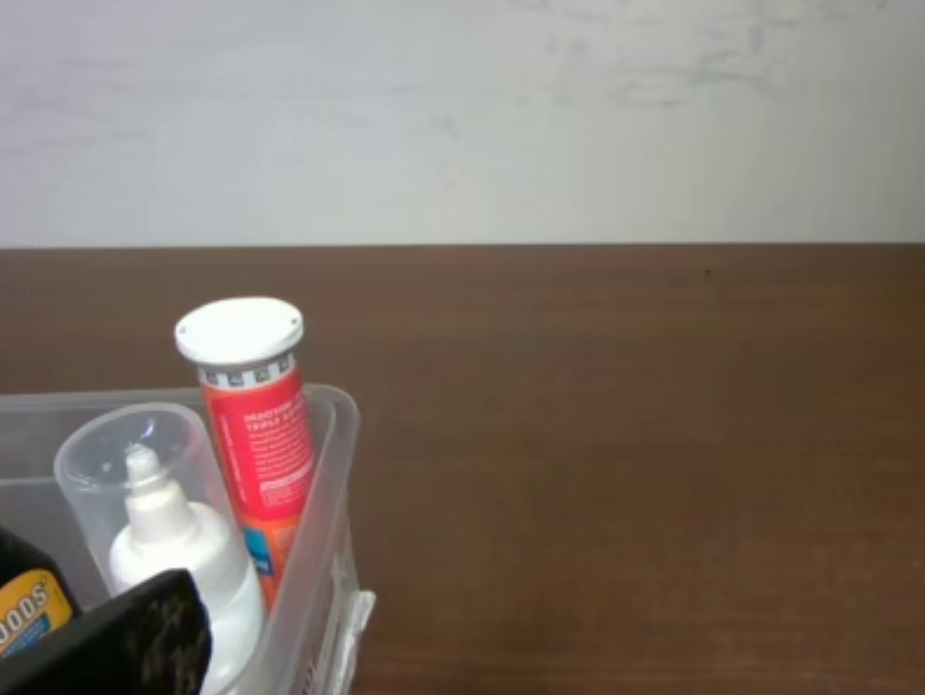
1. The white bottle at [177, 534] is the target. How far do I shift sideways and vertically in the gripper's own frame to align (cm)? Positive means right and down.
[-9.0, 4.3]
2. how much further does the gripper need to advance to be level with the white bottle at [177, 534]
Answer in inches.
2.6
